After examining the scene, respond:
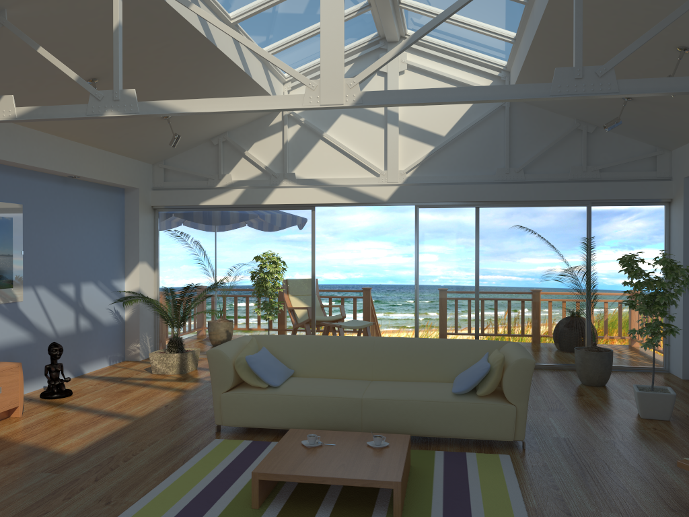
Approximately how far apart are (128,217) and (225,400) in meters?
3.96

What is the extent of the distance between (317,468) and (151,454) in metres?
1.46

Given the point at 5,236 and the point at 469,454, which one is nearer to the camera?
the point at 469,454

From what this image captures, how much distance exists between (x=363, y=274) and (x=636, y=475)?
10484mm

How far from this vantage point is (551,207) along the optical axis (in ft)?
23.3

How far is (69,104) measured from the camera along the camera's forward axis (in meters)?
5.43

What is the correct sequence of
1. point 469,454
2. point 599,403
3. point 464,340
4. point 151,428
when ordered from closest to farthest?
point 469,454 → point 151,428 → point 464,340 → point 599,403

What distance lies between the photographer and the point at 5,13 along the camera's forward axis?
12.6 ft

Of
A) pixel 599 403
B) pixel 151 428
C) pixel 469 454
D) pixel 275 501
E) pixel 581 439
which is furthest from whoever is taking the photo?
pixel 599 403

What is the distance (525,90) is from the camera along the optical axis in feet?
10.9

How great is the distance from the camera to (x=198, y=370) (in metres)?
7.00

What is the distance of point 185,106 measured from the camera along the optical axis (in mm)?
3652

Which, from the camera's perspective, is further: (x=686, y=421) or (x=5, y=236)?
(x=5, y=236)

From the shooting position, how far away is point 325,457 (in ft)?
11.2

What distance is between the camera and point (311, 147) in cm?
761

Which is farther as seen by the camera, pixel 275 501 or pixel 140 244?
pixel 140 244

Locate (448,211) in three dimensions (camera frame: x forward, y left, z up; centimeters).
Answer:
(730, -127, 57)

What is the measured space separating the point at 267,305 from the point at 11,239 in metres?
2.75

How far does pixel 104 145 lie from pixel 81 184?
0.52 metres

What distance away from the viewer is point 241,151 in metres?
7.77

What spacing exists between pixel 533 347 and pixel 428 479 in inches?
156

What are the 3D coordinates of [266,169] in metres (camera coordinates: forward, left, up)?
(7.72, 1.01, 1.14)

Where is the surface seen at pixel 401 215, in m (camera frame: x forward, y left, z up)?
(13.99, -1.33, 1.02)
